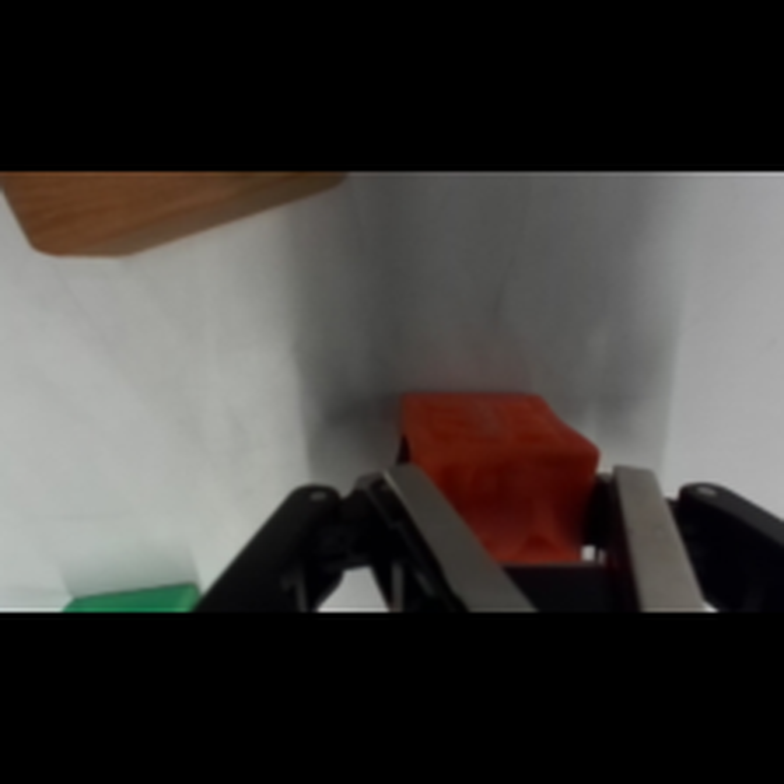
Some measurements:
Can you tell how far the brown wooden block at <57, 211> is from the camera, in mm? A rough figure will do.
110 mm
